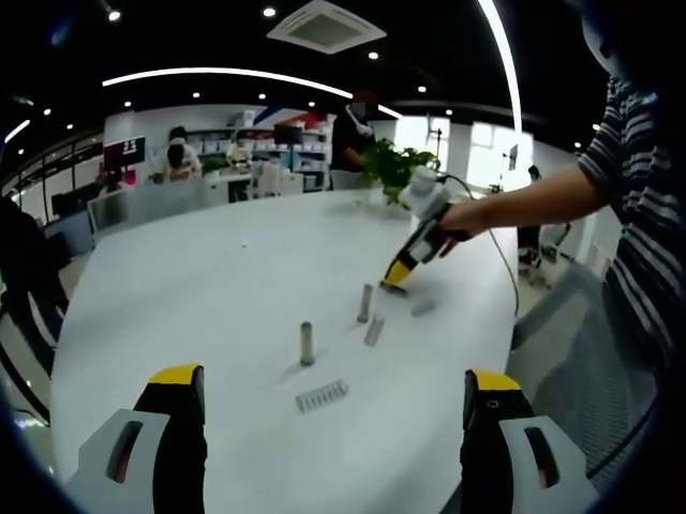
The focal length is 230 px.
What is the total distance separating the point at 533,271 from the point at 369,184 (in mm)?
2988

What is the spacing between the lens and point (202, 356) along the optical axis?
22.8 cm

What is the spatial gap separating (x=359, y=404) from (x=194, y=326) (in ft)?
0.809

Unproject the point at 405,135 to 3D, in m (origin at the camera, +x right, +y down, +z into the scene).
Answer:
(1.595, -3.130, 4.646)

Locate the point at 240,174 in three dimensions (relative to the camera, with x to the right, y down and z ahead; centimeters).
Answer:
(-142.2, -132.5, 287.1)

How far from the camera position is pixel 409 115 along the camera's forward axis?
4.392 m

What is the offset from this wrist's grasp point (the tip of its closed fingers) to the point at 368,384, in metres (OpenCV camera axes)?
(0.028, 0.071, 0.106)

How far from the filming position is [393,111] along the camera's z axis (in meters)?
4.567

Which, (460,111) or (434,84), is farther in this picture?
(460,111)

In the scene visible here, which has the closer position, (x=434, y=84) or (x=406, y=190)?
(x=406, y=190)

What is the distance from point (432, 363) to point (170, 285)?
1.525 ft

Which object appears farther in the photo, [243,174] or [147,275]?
[243,174]

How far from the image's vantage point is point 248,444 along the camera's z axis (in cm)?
14.3

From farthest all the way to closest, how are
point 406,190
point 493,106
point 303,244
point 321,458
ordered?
point 493,106, point 303,244, point 406,190, point 321,458

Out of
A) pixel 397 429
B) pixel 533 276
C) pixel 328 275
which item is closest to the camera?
pixel 397 429

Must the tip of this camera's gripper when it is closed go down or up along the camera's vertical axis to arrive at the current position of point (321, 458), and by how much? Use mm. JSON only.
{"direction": "down", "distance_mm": 107}

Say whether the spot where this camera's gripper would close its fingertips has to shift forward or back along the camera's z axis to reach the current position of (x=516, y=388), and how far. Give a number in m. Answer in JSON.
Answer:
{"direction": "back", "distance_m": 0.046}

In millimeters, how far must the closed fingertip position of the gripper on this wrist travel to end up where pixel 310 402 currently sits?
117

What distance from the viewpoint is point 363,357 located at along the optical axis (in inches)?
10.19

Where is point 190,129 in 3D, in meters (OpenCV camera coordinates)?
(-3.112, -2.861, 3.342)

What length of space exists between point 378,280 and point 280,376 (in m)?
0.271

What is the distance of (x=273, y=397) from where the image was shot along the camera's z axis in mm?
197

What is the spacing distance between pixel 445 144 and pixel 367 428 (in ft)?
17.573

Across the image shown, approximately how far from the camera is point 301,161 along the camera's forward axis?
4.697 m

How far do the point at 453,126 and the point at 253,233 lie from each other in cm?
512.2

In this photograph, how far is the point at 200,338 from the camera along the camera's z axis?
0.830 feet

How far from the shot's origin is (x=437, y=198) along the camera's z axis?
316 millimetres
